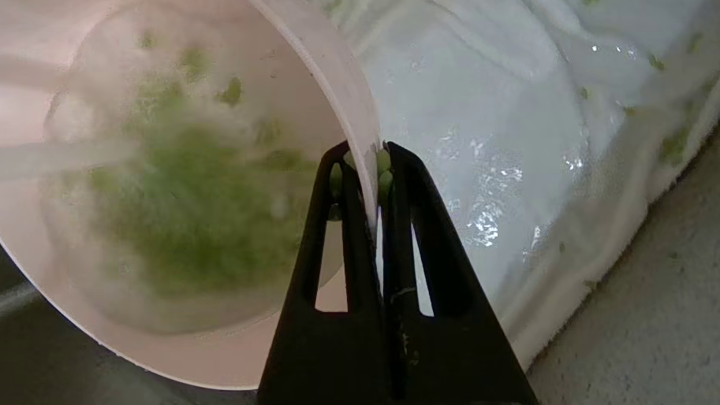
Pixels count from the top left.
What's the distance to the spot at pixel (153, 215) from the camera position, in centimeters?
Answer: 17.5 centimeters.
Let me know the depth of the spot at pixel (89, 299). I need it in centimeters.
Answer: 17.7 centimeters.
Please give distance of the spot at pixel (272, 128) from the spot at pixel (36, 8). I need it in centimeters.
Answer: 8.0 centimeters.
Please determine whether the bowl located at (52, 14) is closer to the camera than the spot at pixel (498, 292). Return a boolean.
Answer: True
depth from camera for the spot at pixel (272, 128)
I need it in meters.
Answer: 0.159 meters.
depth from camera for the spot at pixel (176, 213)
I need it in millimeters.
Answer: 172 millimeters.
